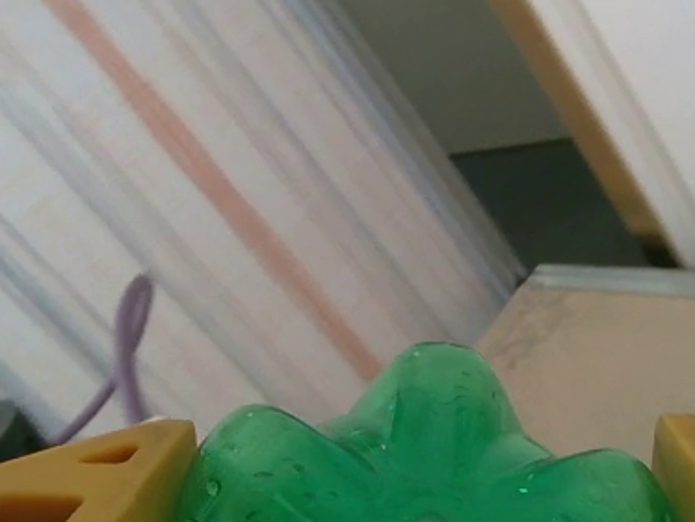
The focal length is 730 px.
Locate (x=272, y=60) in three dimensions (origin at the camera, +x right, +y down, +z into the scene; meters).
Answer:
(-0.093, -0.250, 0.904)

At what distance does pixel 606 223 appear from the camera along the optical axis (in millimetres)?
2494

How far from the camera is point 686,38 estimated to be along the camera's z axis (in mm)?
671

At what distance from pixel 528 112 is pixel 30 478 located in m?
3.265

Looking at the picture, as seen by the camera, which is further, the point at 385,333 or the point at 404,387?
the point at 385,333

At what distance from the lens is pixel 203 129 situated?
2.852ft

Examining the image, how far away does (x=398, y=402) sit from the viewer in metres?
0.093

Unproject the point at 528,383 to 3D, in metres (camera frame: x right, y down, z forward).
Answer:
(0.212, 0.142, 0.856)

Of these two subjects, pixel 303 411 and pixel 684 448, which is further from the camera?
pixel 303 411

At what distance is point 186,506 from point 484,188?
11.181 ft

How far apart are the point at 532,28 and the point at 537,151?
2.638 m

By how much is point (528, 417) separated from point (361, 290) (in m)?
0.279

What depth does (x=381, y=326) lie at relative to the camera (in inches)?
39.15

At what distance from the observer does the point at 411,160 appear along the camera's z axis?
99.0 cm

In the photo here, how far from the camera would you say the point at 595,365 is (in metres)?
0.806

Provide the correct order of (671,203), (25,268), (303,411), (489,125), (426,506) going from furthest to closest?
(489,125) → (303,411) → (671,203) → (25,268) → (426,506)

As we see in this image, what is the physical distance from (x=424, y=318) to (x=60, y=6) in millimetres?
594

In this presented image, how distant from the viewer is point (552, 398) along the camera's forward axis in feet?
2.650

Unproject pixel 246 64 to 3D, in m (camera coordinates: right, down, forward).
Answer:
(-0.123, -0.241, 0.889)

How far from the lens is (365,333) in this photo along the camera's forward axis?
0.982 meters

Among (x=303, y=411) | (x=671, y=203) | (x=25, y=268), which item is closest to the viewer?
(x=25, y=268)

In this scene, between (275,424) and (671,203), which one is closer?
(275,424)

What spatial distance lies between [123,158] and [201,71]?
0.137 m
